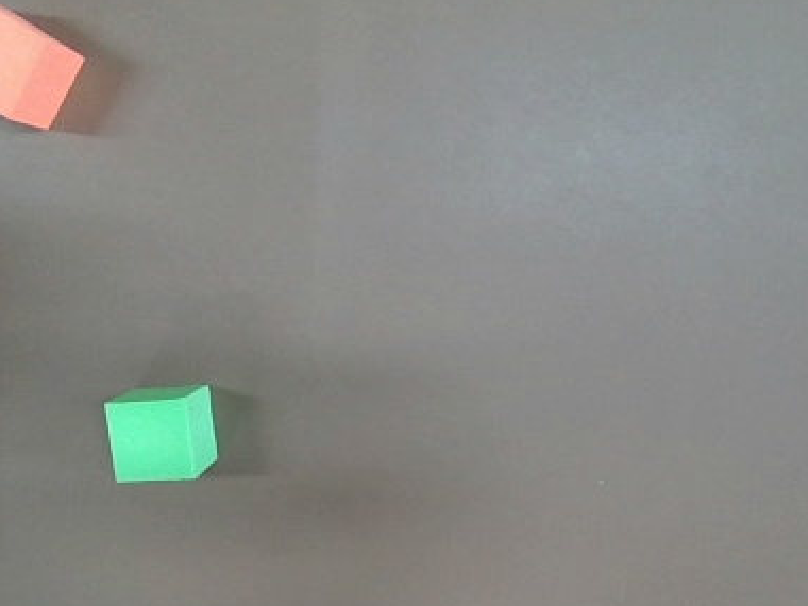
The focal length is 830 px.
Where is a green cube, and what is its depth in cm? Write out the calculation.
Position in the image: (162, 428)
Opposite edges: (110, 440), (214, 429)
Size in pixels = √((214 - 110)² + (440 - 429)²) = 105 px
True size ≈ 7.6 cm
Distance from the camera = focal length · true size / size in pixels = 830 · 7.6 / 105 = 60.1 cm
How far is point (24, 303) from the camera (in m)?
0.639
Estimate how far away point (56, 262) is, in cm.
63.2
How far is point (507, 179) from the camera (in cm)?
62.0
